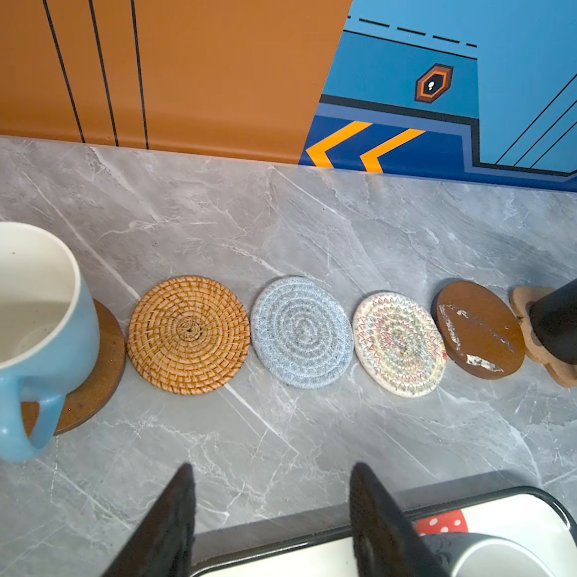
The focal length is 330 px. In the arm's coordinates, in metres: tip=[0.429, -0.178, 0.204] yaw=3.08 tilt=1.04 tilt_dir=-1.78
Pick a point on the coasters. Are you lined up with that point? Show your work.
Coasters: pixel (188, 335)
Going straight down, the gripper lands at: (210, 504)
Offset right in the picture ≈ -0.031 m
Offset up in the picture ≈ 0.122 m
Picture right, in the arm's axes = (cos(yaw), sin(yaw)) = (cos(3.08), sin(3.08)) = (-0.998, 0.062)
Picture up, in the arm's axes = (-sin(yaw), cos(yaw)) = (-0.062, -0.998)
Move = offset right × picture right + offset up × picture up = -0.031 × (-0.998, 0.062) + 0.122 × (-0.062, -0.998) = (0.023, -0.124) m
Goal = tip + move = (0.429, -0.178) + (0.023, -0.124) = (0.452, -0.302) m
Distance to move = √(0.023² + (-0.124)²) = 0.126 m
Lined up (within 0.02 m)? 0.126 ≥ 0.02, so no
